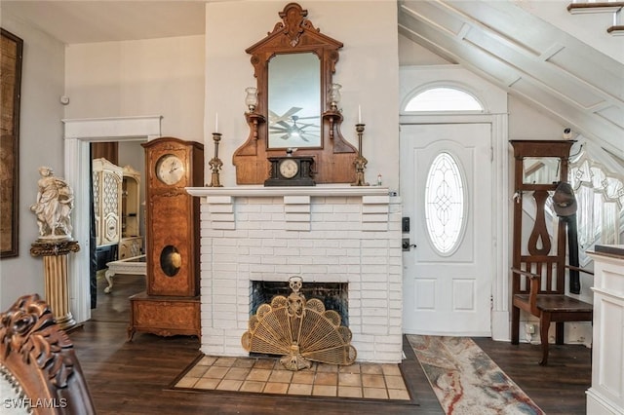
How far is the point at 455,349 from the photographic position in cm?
285

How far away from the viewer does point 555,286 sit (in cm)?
296

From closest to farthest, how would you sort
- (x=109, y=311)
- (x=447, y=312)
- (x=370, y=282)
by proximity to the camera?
(x=370, y=282), (x=447, y=312), (x=109, y=311)

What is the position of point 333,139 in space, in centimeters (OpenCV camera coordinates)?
(19, -59, 265)

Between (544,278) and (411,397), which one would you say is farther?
(544,278)

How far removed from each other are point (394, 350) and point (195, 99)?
316 cm

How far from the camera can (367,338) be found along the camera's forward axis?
258cm

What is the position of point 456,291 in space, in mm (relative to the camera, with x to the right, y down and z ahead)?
(1476, 860, 3127)

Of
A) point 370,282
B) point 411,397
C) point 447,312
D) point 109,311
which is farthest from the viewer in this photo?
point 109,311

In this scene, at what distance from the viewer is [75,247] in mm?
3330

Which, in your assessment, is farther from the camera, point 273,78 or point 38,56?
point 38,56

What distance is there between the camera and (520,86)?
2805mm

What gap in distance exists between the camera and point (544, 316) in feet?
8.27

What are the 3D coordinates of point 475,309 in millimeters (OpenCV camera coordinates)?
(1652, 1030, 3102)

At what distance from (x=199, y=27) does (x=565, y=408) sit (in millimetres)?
4410

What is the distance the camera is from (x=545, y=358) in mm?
2521

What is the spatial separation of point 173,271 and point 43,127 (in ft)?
7.04

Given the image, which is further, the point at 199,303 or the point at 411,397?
the point at 199,303

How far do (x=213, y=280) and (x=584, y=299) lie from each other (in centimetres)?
349

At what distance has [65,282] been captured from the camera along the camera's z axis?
3.24 meters

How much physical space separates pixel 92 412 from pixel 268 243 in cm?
208

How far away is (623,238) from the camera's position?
9.27 ft

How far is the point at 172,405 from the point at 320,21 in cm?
318
